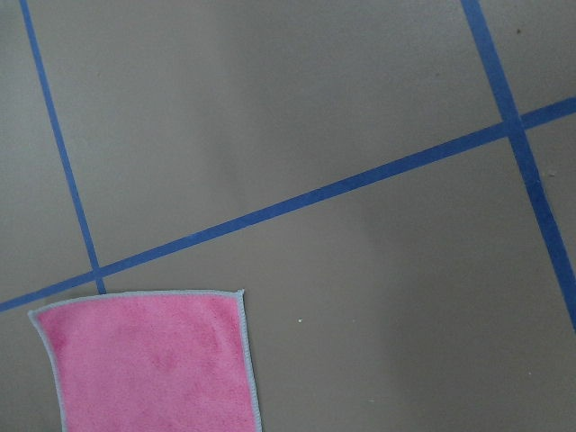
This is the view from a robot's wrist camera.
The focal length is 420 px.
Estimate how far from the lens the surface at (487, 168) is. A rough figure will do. That's 11 inches.
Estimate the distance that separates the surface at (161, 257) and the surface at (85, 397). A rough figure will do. 7 inches
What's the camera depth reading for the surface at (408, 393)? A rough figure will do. It's 12 inches away.
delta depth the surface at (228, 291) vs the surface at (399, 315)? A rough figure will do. Looks like 2 inches.
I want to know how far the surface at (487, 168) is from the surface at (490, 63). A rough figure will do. That's roughly 3 inches.
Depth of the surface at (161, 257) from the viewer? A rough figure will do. About 16 inches.
